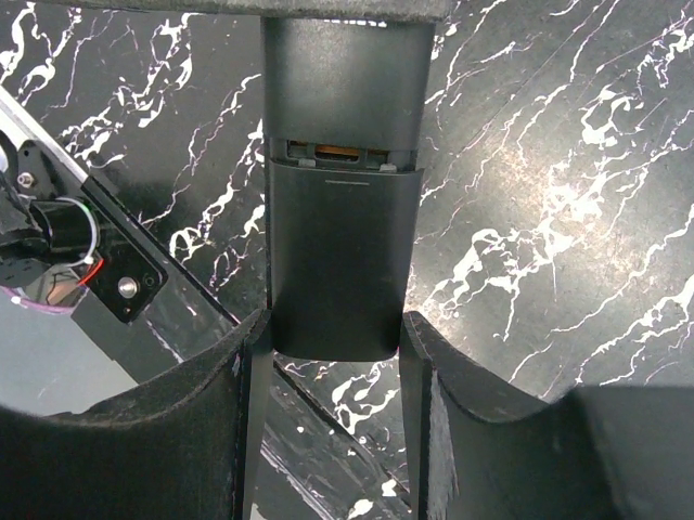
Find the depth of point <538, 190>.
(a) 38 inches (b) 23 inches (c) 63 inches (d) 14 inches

(d)

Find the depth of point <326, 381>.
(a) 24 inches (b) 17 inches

(b)

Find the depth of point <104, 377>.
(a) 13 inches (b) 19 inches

(b)

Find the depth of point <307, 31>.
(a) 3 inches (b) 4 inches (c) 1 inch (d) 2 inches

(b)

